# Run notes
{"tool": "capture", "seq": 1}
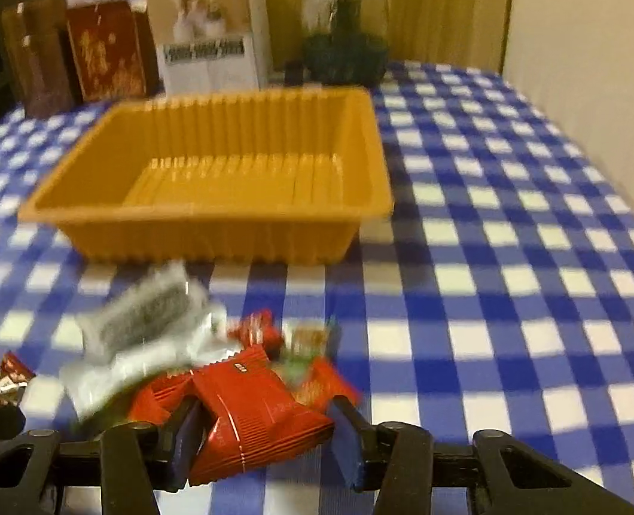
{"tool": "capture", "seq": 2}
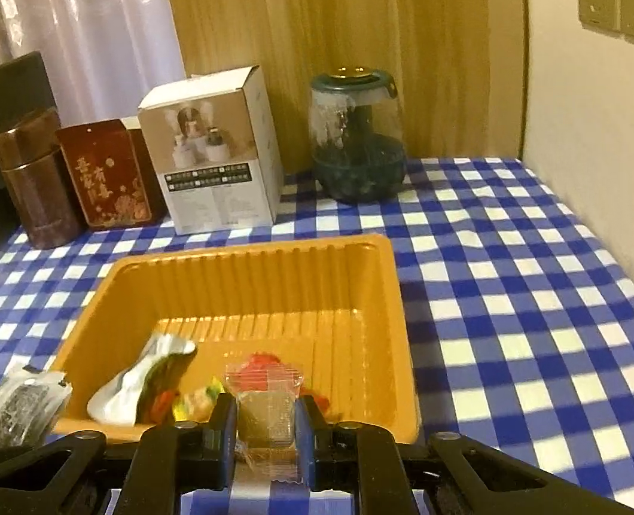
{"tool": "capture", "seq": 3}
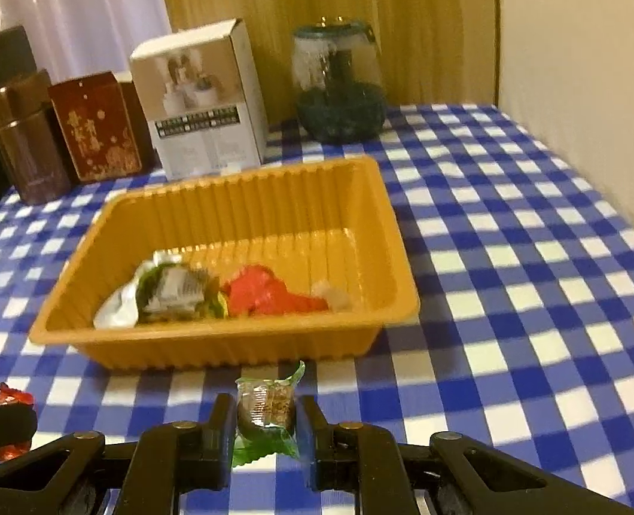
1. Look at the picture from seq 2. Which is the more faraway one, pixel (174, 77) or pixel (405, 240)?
Pixel (174, 77)
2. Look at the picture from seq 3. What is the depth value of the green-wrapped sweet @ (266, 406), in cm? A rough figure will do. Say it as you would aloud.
Thirteen centimetres
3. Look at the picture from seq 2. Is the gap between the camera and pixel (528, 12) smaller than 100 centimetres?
Yes
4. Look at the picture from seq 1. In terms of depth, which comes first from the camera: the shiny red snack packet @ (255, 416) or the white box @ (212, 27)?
The shiny red snack packet
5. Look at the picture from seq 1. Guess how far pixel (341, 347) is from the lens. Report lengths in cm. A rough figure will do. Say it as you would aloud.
Twenty-seven centimetres
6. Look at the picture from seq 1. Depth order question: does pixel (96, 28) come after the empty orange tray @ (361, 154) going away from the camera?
Yes
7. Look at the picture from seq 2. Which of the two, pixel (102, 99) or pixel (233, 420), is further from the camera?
Pixel (102, 99)
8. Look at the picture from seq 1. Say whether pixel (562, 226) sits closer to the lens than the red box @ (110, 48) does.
Yes
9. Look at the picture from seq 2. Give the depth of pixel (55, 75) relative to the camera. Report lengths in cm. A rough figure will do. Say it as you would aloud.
One hundred thirty centimetres
